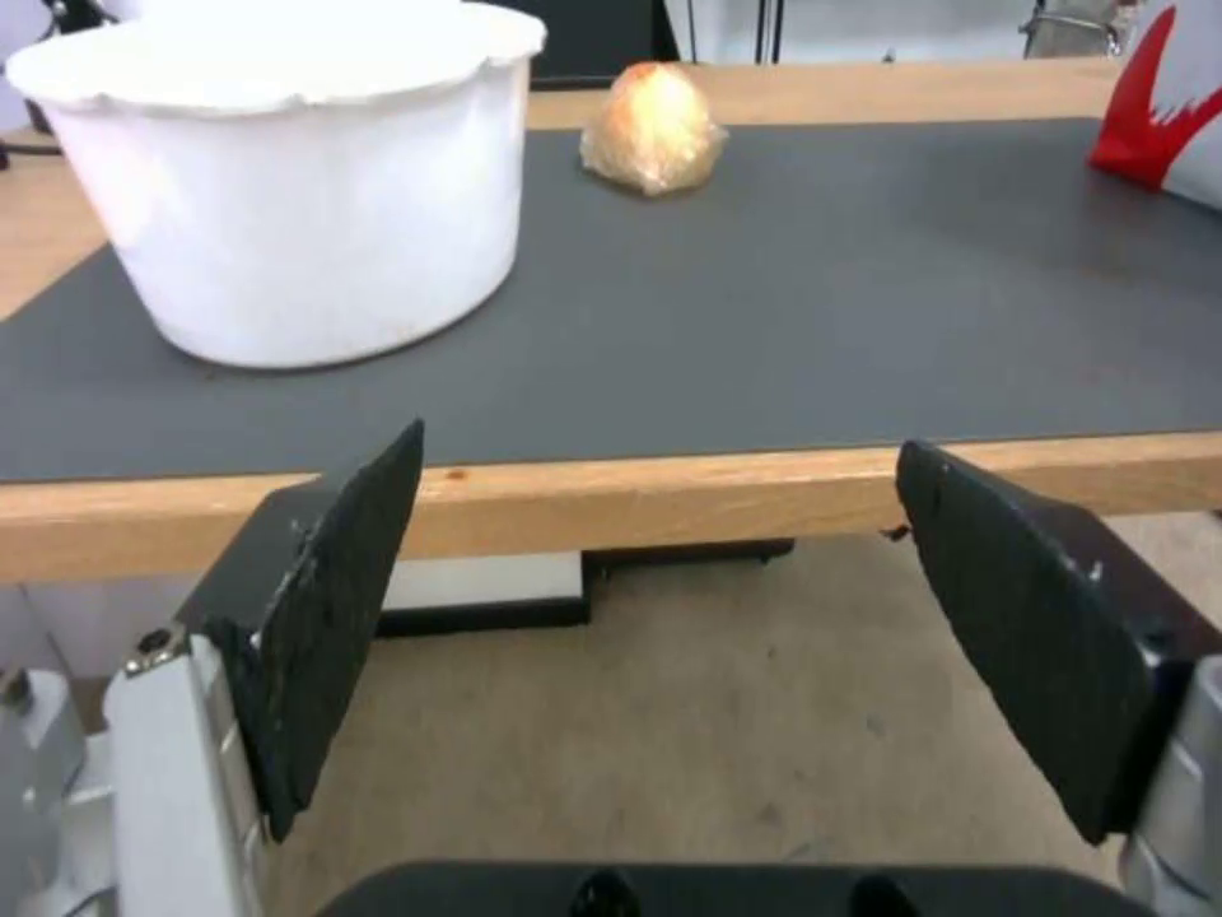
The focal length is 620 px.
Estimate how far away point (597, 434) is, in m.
0.26
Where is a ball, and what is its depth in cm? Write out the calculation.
Position in the image: (653, 127)
Endpoints: (604, 101), (711, 167)
Size in the image = sqrt((711 - 604)**2 + (167 - 101)**2) = 126 px
True size ~ 8.3 cm
Distance = focal length * true size / size in the image = 620 * 8.3 / 126 = 40.8 cm
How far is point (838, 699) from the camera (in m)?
1.08
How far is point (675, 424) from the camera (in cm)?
26.2
